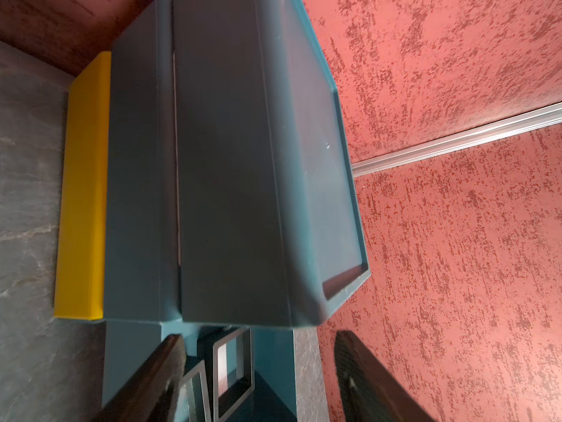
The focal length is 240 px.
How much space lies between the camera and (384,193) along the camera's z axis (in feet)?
2.418

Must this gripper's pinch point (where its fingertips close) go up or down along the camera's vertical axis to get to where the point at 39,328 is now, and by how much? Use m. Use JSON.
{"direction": "down", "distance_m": 0.038}

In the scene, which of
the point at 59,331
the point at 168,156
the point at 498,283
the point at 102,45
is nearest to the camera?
the point at 168,156

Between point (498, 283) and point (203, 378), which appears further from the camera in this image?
point (498, 283)

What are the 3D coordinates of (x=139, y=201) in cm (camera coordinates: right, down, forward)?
(-9.0, -0.6, 14.2)

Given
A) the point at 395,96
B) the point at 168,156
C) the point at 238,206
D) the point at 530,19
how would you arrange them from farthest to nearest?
1. the point at 395,96
2. the point at 530,19
3. the point at 168,156
4. the point at 238,206

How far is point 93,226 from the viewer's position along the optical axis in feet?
0.522

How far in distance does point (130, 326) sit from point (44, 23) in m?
0.257

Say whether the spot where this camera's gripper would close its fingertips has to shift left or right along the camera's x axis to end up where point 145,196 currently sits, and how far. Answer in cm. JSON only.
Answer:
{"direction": "left", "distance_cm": 7.5}

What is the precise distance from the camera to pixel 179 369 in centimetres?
8.7

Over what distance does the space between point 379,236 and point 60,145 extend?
73.9 cm

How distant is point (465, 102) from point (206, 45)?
533mm

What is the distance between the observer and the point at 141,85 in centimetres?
15.6

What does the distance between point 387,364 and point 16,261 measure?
0.823 m

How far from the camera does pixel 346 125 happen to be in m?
0.490

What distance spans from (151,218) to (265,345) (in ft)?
0.751

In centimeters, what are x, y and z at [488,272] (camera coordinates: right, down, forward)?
(50.5, 14.0, 63.0)

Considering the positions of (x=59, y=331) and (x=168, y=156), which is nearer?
(x=168, y=156)

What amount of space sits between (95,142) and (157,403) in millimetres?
183

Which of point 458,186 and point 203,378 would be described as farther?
point 458,186

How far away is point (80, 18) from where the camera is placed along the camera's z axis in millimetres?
193

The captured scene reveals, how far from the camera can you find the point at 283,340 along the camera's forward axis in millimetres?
286

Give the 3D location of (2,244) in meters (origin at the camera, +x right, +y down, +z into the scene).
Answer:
(-0.212, 0.024, 0.161)

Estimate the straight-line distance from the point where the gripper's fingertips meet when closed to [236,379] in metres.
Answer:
0.216

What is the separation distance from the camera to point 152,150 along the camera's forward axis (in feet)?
0.464

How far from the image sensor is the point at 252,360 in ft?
0.895

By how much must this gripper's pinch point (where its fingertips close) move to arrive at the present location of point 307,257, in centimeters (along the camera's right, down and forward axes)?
(1.9, -3.3, 0.1)
